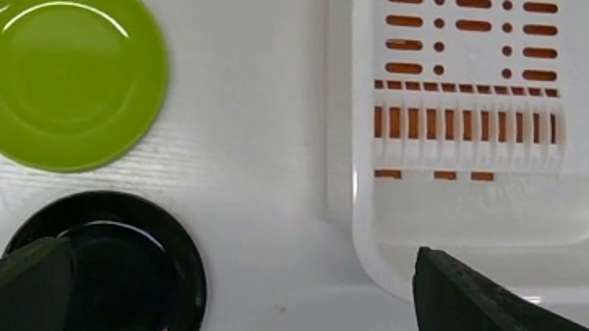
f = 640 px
### A puck slides from the plastic bin at (554, 98) horizontally toward the right border of the image. Will it go over the image's central vertical line?
[a] yes
[b] no
[b]

### A hand reaching in from which edge of the photo is more likely to knock the lime green plate at (60, 51), right or left?
[a] right
[b] left
[b]

